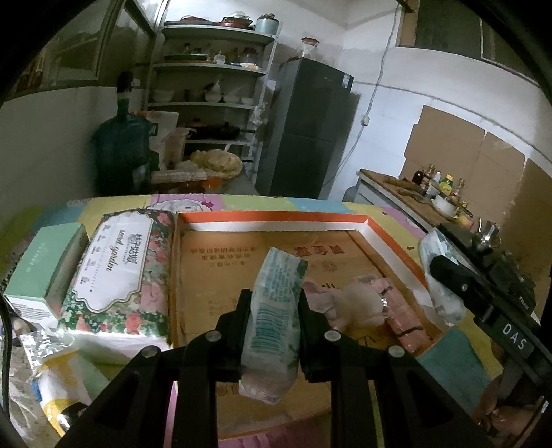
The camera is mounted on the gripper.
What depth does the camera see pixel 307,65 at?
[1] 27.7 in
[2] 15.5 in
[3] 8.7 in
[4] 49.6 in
[4] 49.6 in
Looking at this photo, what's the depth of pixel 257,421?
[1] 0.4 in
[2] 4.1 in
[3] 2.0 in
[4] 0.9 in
[2] 4.1 in
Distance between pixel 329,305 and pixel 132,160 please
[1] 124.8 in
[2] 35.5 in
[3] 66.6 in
[2] 35.5 in
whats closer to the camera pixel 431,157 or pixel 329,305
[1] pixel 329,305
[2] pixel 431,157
[1] pixel 329,305
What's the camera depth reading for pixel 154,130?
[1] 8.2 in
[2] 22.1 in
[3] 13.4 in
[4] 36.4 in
[4] 36.4 in
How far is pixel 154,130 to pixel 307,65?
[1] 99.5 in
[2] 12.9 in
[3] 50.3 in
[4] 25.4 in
[3] 50.3 in
